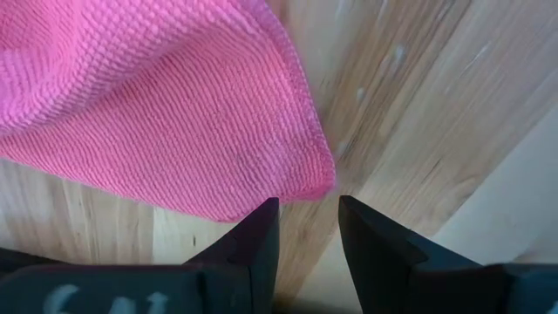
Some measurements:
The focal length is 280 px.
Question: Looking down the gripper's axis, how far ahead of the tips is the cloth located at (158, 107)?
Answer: 0.6 centimeters

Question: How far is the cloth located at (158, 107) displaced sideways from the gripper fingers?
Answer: Left 5.5 centimeters

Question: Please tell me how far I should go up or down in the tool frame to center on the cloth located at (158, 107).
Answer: Up 3.8 centimeters

